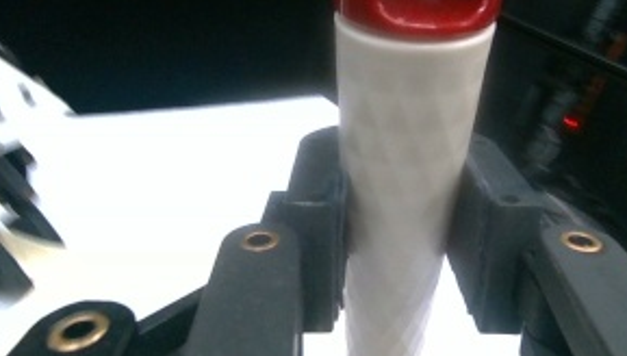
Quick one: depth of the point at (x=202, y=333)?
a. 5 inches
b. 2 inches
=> b
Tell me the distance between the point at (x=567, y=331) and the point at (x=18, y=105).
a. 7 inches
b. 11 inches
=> b
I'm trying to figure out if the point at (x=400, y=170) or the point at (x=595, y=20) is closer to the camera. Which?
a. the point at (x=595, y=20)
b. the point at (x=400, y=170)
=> b
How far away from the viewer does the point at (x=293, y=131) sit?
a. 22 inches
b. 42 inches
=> a
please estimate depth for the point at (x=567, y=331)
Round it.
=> 2 inches
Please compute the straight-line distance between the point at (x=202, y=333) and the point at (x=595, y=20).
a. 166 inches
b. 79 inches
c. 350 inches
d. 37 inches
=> b
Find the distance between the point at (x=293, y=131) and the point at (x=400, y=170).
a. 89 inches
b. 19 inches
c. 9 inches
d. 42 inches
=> b
